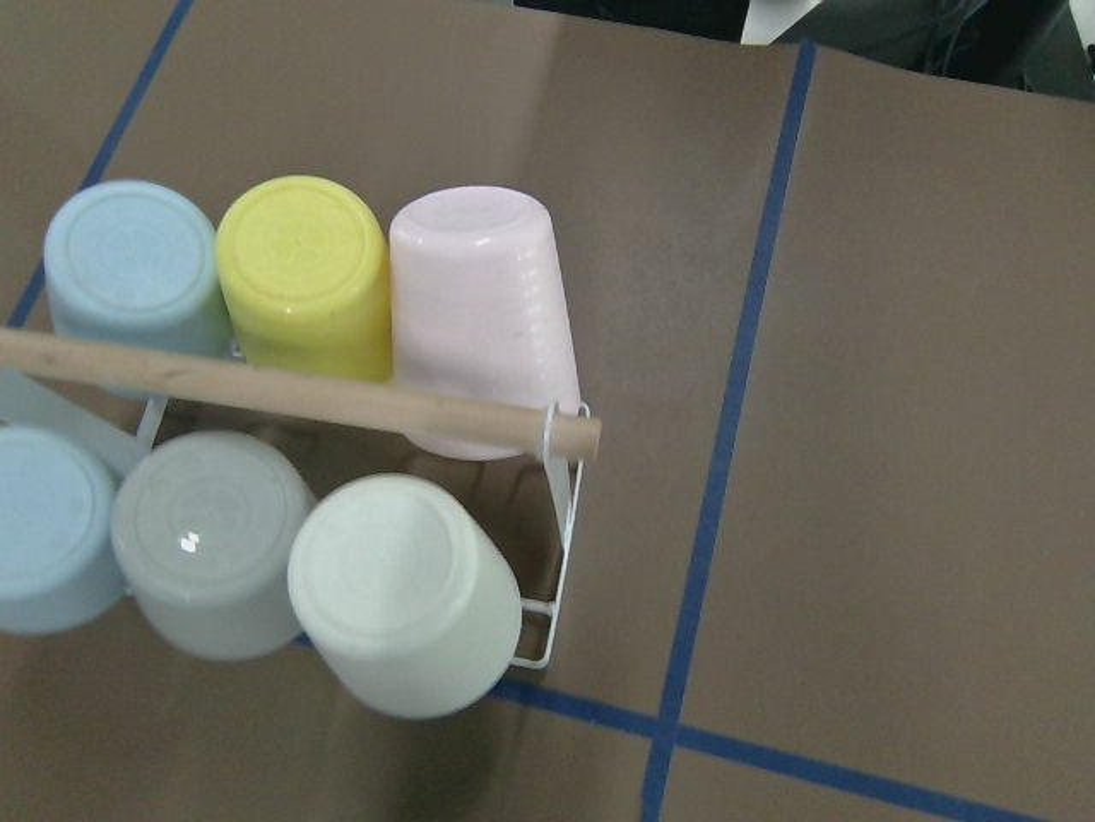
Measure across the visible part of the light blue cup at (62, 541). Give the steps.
True size ≈ 6.4 cm
Edge pixels: (62, 437), (62, 629)
Size in the image = 629 - 437 = 192 px
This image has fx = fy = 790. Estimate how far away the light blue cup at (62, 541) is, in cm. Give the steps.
Distance from the camera = focal length × true size / size in the image = 790 × 6.4 / 192 = 26.3 cm
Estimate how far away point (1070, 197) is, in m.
0.440
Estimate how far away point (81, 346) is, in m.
0.240
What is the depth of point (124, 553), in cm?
23.3
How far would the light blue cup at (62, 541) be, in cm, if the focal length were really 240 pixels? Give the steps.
Distance from the camera = focal length × true size / size in the image = 240 × 6.4 / 192 = 8.0 cm
